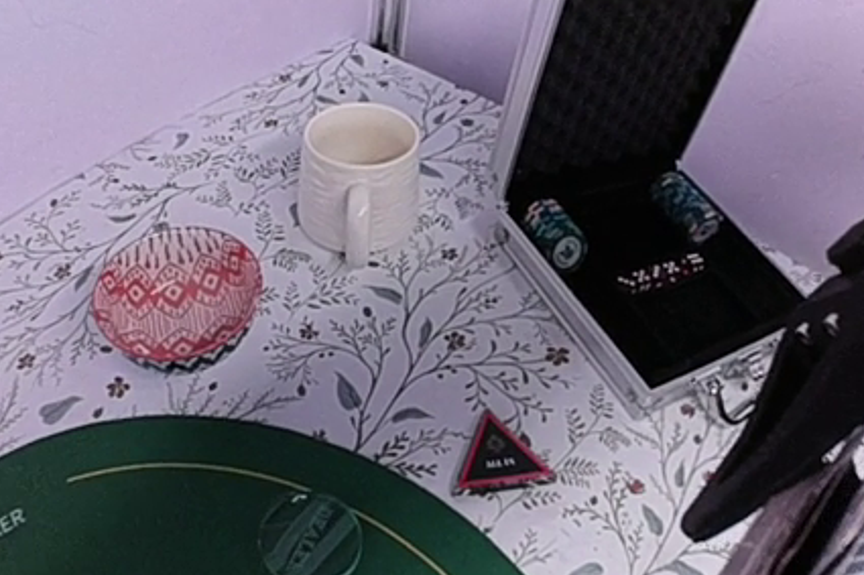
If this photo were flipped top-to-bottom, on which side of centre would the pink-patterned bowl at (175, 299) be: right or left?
left
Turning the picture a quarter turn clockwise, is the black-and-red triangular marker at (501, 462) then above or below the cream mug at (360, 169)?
below
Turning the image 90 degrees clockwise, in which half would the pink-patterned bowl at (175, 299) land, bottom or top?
top
